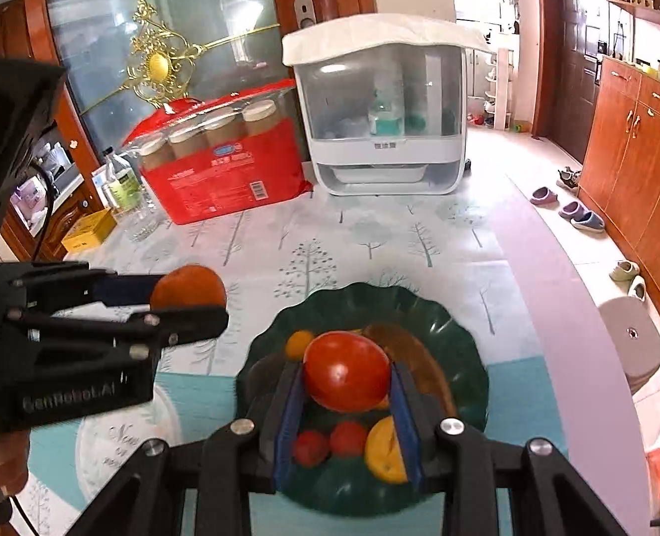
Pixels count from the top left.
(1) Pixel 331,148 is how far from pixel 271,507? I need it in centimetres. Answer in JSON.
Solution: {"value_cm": 46.7}
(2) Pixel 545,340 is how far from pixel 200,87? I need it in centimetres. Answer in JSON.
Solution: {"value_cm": 78.8}
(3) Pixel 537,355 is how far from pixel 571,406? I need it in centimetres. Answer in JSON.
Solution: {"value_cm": 7.2}
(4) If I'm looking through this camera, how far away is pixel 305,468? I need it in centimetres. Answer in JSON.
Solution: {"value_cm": 22.2}
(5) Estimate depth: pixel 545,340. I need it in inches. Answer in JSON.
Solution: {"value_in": 10.7}
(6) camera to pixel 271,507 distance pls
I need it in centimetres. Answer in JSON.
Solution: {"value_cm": 20.8}
